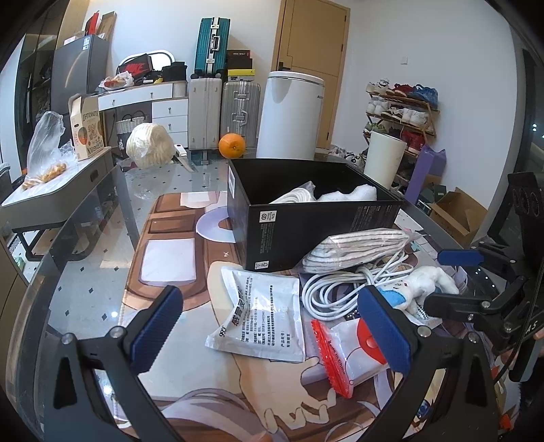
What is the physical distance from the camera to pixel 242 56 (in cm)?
148.5

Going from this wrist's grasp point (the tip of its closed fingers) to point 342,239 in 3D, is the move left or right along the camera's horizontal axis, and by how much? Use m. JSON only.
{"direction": "right", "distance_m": 0.056}

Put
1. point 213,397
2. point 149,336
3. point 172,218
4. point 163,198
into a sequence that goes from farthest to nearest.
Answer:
point 163,198, point 172,218, point 213,397, point 149,336

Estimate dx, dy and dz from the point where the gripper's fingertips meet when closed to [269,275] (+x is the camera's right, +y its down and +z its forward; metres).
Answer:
(-0.001, 0.010, 0.054)

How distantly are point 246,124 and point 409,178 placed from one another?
1.48 meters

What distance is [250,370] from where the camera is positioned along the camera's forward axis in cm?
11.6

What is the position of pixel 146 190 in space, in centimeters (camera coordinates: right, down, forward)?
(-21.4, -6.0, 30.9)

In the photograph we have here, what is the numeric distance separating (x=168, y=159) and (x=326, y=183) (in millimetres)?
349

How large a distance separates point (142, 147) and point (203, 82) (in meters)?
1.56

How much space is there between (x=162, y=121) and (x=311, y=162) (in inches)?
72.91

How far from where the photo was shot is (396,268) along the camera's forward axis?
17.4 cm

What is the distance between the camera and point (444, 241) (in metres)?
0.29

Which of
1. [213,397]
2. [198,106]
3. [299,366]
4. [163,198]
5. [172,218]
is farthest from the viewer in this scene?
[198,106]

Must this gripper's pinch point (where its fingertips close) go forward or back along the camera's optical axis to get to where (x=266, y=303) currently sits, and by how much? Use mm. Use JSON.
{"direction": "forward", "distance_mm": 33}

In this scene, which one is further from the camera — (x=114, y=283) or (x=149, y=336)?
(x=114, y=283)

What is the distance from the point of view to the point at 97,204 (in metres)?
0.26

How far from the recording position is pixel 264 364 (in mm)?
121

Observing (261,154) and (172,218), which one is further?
(261,154)

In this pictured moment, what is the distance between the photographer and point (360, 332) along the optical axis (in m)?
0.12

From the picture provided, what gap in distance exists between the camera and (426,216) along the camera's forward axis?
37.0 centimetres

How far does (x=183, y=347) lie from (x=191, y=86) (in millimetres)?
1940

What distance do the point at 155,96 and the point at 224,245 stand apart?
6.198 feet

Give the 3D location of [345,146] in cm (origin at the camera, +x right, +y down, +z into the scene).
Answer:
(91.8, -97.8, 232.3)

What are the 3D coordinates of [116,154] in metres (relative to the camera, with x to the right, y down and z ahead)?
(-1.650, -0.765, 1.680)

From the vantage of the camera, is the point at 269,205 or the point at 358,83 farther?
the point at 358,83

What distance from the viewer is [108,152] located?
854 millimetres

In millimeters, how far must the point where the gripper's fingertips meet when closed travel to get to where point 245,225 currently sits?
51
